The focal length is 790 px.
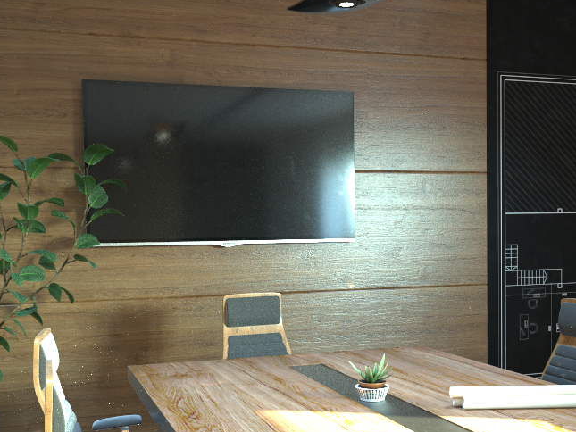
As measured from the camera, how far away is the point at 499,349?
6743 millimetres

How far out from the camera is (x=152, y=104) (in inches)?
225

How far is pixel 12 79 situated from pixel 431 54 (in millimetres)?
3218

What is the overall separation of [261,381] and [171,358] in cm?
216

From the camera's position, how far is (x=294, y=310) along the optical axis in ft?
19.9

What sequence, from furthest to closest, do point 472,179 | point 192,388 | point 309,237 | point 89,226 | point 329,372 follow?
point 472,179 > point 309,237 > point 89,226 > point 329,372 > point 192,388

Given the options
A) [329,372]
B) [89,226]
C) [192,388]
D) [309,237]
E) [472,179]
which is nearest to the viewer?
[192,388]

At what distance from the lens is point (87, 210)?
5351 mm

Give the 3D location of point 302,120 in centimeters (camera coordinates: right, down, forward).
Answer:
(11, -72, 605)

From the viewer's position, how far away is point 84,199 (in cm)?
562

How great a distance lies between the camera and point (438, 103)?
21.3ft

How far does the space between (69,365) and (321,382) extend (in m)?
2.51

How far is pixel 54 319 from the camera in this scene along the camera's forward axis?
5.53 meters

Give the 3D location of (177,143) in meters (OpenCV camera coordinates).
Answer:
(-0.79, -0.52, 5.75)

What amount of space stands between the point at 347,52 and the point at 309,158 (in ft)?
2.98

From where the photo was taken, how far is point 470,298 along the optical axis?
655 cm

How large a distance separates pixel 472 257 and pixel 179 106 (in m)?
2.70

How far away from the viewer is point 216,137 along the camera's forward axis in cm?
584

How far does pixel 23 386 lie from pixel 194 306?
51.3 inches

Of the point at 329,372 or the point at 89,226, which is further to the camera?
the point at 89,226

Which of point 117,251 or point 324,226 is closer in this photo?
point 117,251

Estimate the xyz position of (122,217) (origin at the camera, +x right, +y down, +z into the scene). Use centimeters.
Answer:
(-116, 1, 562)

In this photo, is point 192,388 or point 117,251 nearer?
point 192,388
